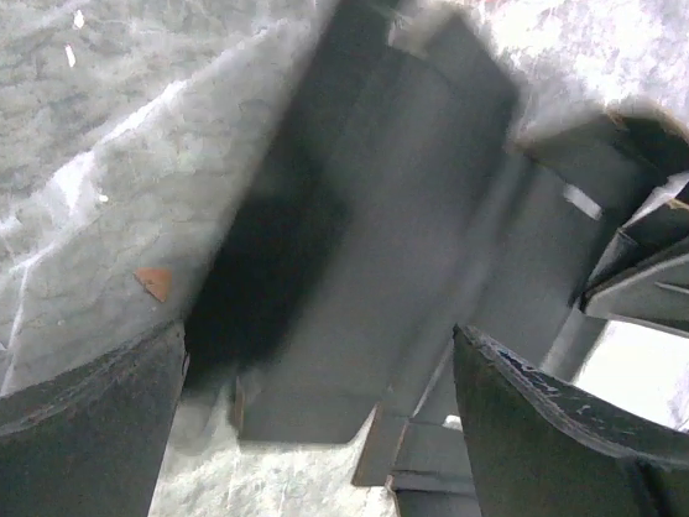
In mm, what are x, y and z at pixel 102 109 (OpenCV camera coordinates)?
(-63, -39, 138)

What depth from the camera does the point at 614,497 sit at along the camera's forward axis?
6.2 centimetres

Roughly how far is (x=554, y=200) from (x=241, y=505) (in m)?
0.194

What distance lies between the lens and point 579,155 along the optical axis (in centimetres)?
25.1

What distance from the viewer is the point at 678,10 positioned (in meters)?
0.359

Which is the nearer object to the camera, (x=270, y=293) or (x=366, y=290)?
(x=270, y=293)

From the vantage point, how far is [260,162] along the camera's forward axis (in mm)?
171

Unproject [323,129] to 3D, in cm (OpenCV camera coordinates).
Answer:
(-0.7, -4.4, 18.4)

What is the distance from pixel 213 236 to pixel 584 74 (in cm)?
23.3

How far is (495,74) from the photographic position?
0.750 feet

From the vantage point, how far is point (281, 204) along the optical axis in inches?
7.03

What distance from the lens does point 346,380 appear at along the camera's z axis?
20.9 centimetres

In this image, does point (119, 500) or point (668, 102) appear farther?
point (668, 102)

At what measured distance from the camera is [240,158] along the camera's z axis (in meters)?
0.166

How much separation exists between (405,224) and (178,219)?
89 mm

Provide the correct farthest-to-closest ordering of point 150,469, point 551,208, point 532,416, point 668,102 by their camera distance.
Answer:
point 668,102
point 551,208
point 150,469
point 532,416

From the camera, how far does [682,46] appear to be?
0.371m

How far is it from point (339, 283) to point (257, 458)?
0.070m

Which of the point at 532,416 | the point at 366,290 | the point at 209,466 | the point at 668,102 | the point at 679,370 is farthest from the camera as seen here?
the point at 679,370

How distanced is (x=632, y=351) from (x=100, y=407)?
1.367ft

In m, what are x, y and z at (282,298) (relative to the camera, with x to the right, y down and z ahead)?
(-0.021, 0.014, 0.184)

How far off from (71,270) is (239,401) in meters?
0.071
